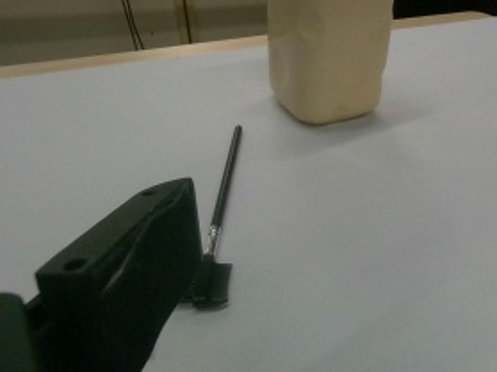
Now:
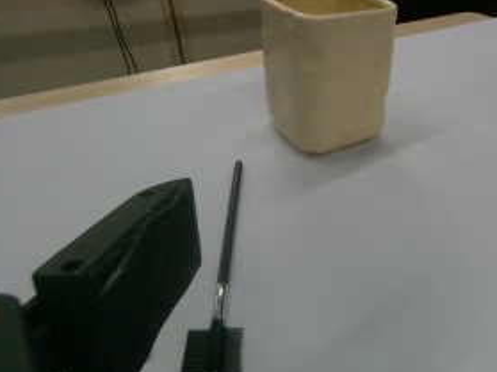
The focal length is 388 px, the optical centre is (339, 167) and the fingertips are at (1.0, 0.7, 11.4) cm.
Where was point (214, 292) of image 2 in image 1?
[207, 233]
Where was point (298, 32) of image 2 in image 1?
[301, 2]
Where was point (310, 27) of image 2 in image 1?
out of view
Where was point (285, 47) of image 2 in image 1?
[289, 18]
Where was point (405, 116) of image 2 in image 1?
[402, 97]
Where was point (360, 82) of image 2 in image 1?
[358, 54]
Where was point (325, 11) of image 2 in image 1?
out of view
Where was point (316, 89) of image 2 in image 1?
[315, 58]
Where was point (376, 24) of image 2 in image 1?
out of view
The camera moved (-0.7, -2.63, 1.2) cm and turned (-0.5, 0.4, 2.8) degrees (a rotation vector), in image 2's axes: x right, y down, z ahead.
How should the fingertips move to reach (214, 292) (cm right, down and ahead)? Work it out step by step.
Match in image 1: (207, 233)
Lens distortion: small
With the camera's turn undone = (207, 233) rotated by (0.5, -0.4, -2.8) degrees = (207, 236)
Shift in y = 236 - 292 = -56 px
Pixels from centre = 236 - 167 = 69 px
Depth = (focal length * move down - pixels from centre * move ahead) / shift = (388 * (-2.63) - 69 * 1.2) / (-56) = (-1020.44 - 82.8) / (-56) = -1103.24 / (-56) = 19.7 cm
Right of the camera = (x - centre x) * depth / focal length = (214 - 339) * 19.7 / 388 = -6.3 cm
Down from the camera = (y - centre y) * depth / focal length = (292 - 167) * 19.7 / 388 = 6.3 cm
Offset = (right, down, depth) - fingertips = (-6.3, 6.3, 19.7) - (1.0, 0.7, 11.4) = (-7.3, 5.6, 8.3) cm
Between the fingers? no
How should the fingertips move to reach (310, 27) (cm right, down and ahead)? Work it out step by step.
Match in image 1: out of view, so can't triangulate
Depth by eye ~ 24.0 cm
Right of the camera = (x - centre x) * depth / focal length = (310 - 339) * 24.0 / 388 = -1.8 cm
Down from the camera = (y - centre y) * depth / focal length = (27 - 167) * 24.0 / 388 = -8.7 cm
Offset = (right, down, depth) - fingertips = (-1.8, -8.7, 24.0) - (1.0, 0.7, 11.4) = (-2.8, -9.4, 12.6) cm
Between the fingers? no
